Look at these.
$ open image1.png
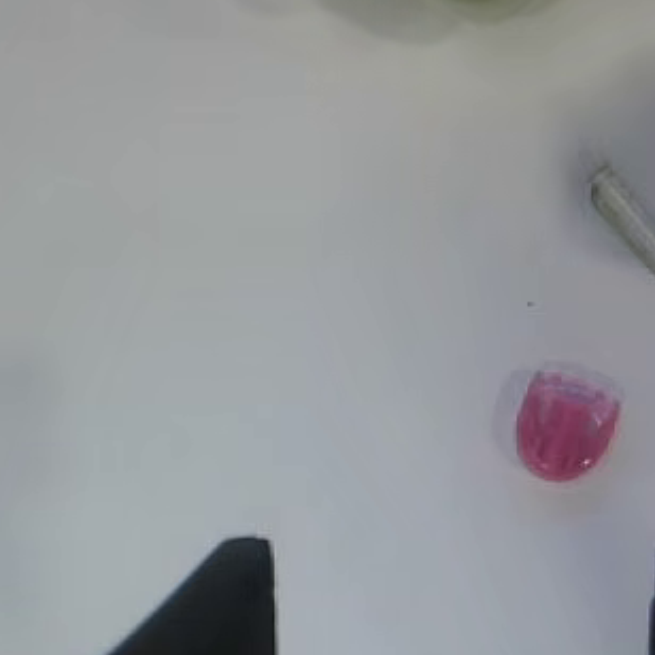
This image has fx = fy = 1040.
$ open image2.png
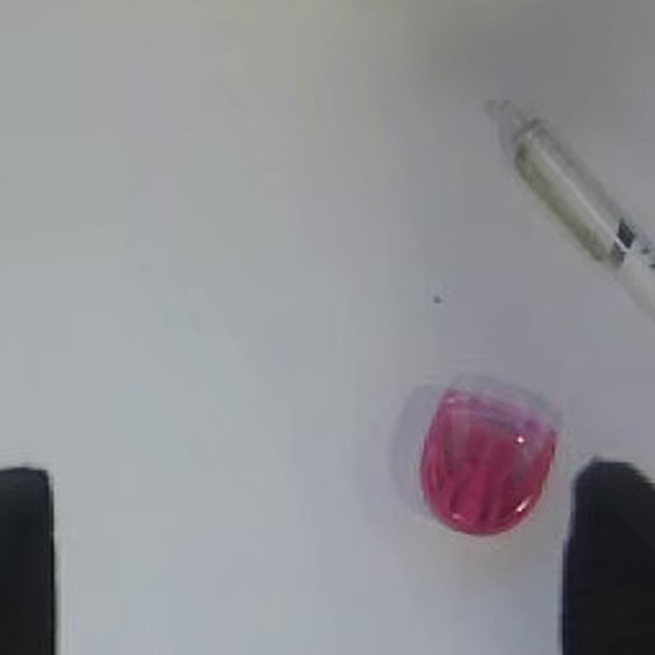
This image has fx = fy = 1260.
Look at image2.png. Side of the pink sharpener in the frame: right.
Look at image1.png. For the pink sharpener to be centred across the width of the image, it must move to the left.
